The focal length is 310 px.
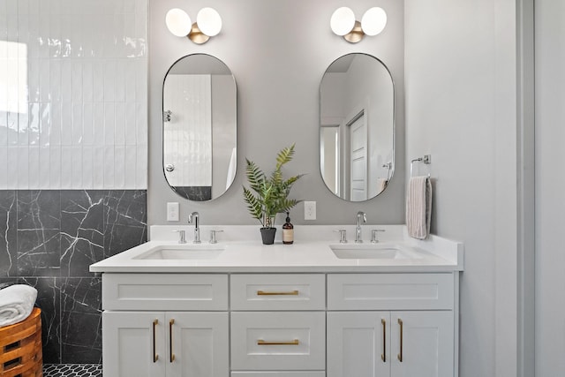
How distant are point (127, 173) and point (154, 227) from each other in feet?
1.23

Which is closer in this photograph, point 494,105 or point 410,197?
point 494,105

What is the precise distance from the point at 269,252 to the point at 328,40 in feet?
4.47

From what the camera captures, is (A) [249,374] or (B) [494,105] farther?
(A) [249,374]

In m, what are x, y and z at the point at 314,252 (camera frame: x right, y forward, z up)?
(0.17, 1.62, -0.34)

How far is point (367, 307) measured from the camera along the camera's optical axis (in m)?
1.35

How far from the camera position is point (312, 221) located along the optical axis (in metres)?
1.95

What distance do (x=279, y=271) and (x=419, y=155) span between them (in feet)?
3.43

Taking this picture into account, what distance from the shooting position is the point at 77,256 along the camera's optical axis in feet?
6.25

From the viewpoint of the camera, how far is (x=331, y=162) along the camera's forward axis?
76.1 inches

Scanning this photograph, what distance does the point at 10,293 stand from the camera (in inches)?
63.8

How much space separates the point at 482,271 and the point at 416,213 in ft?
1.49

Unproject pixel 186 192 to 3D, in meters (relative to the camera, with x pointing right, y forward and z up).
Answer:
(-0.60, 1.94, -0.02)

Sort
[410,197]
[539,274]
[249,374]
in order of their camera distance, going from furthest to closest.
1. [410,197]
2. [249,374]
3. [539,274]

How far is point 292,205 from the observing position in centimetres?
184

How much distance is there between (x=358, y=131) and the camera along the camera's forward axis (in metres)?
1.91

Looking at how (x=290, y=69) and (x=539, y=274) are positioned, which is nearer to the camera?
(x=539, y=274)

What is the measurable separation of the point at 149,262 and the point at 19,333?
0.84 metres

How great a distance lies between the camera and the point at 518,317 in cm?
104

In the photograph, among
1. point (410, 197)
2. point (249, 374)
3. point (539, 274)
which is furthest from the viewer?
point (410, 197)

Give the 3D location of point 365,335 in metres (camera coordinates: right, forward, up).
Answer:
(0.37, 1.35, -0.65)

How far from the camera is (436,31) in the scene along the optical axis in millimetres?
1551

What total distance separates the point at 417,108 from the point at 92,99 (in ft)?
6.45
